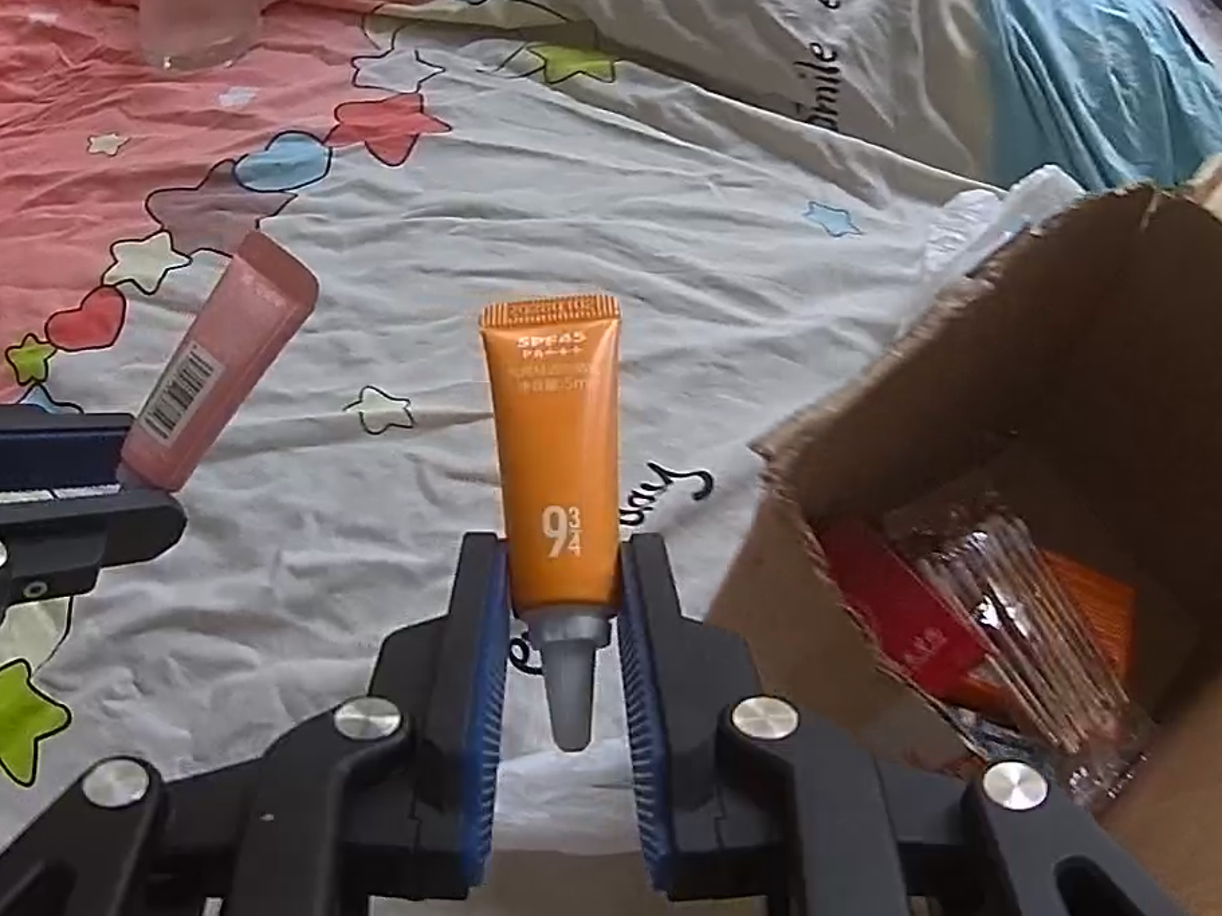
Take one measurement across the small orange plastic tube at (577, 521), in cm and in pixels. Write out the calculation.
True span ≈ 1.7 cm
Opposite edges: (504, 531), (618, 517)
Span in the image = sqrt((618 - 504)^2 + (531 - 517)^2) = 115 px
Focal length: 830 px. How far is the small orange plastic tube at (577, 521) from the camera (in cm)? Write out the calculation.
Depth = focal length * true span / span in the image = 830 * 1.7 / 115 = 12.3 cm
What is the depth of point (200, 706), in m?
0.274
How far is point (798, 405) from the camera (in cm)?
37.3
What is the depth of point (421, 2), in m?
0.591
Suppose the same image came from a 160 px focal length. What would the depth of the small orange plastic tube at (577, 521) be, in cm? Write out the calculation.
Depth = focal length * true span / span in the image = 160 * 1.7 / 115 = 2.4 cm
